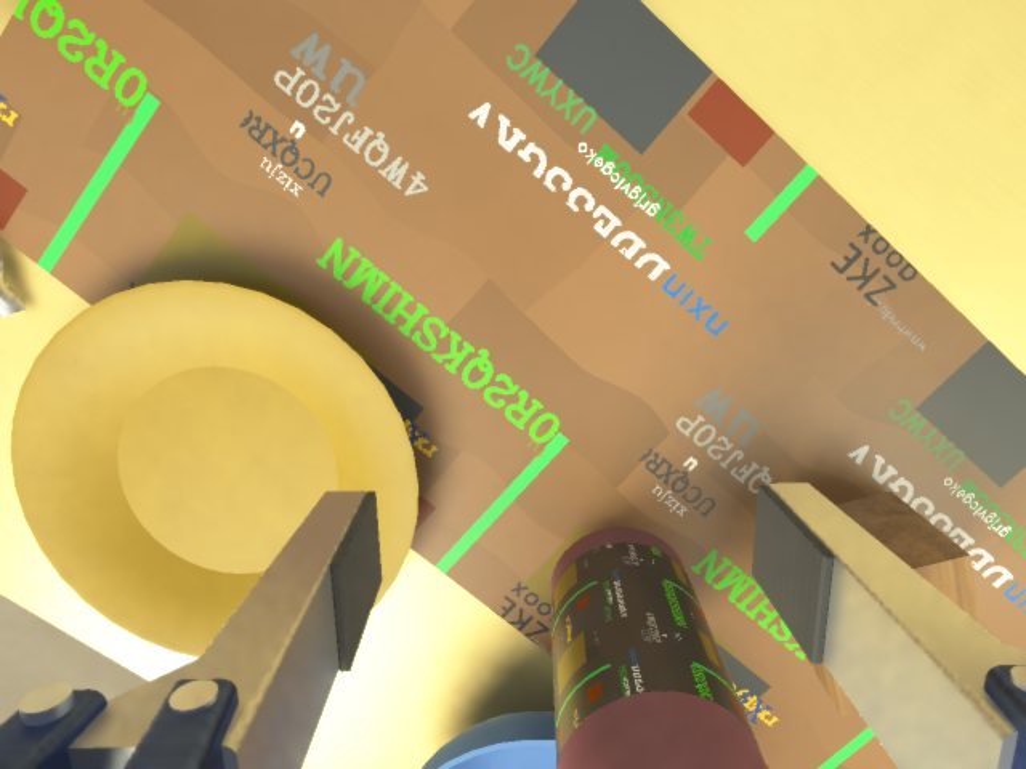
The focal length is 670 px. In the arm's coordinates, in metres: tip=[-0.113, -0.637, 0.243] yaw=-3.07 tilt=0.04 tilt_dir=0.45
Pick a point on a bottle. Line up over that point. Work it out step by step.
Bottle: at (638, 664)
Going straight down, the gripper lands at: (549, 349)
Error right in the picture: about 0.028 m
Error up in the picture: about -0.084 m
Picture right, in the arm's axes = (cos(yaw), sin(yaw)) = (cos(-3.07), sin(-3.07)) = (-0.997, -0.072)
Picture up, in the arm's axes = (-sin(yaw), cos(yaw)) = (0.072, -0.997)
Move = error right * picture right + error up * picture up = 0.028 * (-0.997, -0.072) + (-0.084) * (0.072, -0.997) = (-0.034, 0.082) m
New position = tip + move = (-0.113, -0.637) + (-0.034, 0.082) = (-0.147, -0.555) m
Length of the move = sqrt((-0.034)^2 + 0.082^2) = 0.089 m
Already lined up (within 0.02 m)? 0.089 >= 0.02, so no
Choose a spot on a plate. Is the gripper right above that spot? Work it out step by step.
Plate: at (197, 452)
Going straight down, the gripper lands at: (549, 349)
Error right in the picture: about -0.159 m
Error up in the picture: about -0.046 m
Picture right, in the arm's axes = (cos(yaw), sin(yaw)) = (cos(-3.07), sin(-3.07)) = (-0.997, -0.072)
Picture up, in the arm's axes = (-sin(yaw), cos(yaw)) = (0.072, -0.997)
Move = error right * picture right + error up * picture up = -0.159 * (-0.997, -0.072) + (-0.046) * (0.072, -0.997) = (0.155, 0.057) m
New position = tip + move = (-0.113, -0.637) + (0.155, 0.057) = (0.042, -0.580) m
Length of the move = sqrt(0.155^2 + 0.057^2) = 0.165 m
Lined up (within 0.02 m)? 0.165 >= 0.02, so no
